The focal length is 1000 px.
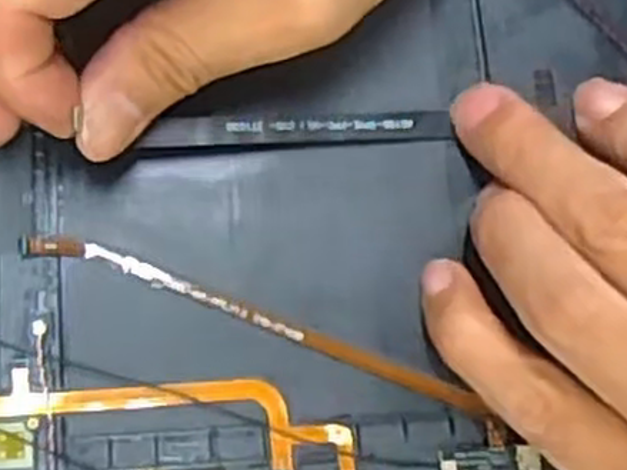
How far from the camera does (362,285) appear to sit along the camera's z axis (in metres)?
0.250

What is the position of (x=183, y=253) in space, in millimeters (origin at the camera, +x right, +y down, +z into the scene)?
(-32, 5, 246)

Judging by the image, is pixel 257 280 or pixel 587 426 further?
pixel 257 280

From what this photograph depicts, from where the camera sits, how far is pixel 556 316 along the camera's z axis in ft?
0.691

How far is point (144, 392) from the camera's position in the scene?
237 millimetres

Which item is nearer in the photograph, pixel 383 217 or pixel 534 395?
pixel 534 395

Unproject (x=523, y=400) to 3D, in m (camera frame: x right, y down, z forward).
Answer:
(0.046, 0.036, 0.227)

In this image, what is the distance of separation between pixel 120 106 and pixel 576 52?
0.402 feet

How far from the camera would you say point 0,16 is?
0.190m

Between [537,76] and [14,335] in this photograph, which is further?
[537,76]

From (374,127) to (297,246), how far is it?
3.6 centimetres

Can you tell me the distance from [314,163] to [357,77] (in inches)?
1.07

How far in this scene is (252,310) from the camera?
0.800ft

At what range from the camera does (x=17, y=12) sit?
190 millimetres

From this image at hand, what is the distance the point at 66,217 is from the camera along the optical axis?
243 mm

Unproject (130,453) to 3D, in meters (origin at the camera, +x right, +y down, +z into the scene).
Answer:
(-0.043, 0.051, 0.234)

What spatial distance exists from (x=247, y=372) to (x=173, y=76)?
0.072 m

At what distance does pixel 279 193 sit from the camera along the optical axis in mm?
254

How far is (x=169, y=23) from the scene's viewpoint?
0.220 meters

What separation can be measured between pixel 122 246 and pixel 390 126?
0.243 feet

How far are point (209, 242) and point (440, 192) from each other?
0.060m
